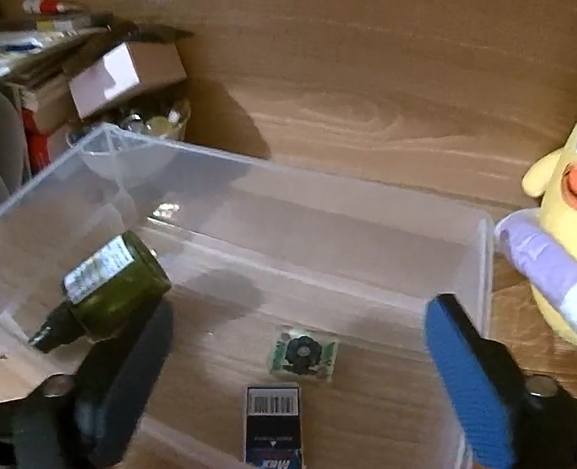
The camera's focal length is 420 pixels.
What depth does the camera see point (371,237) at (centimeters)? 24.1 cm
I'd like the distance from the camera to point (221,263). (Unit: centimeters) 28.1 cm
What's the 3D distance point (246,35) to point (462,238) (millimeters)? 221 mm
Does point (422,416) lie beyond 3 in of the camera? Yep
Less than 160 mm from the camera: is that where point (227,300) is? Nope
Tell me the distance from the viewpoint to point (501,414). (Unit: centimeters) 6.7 cm
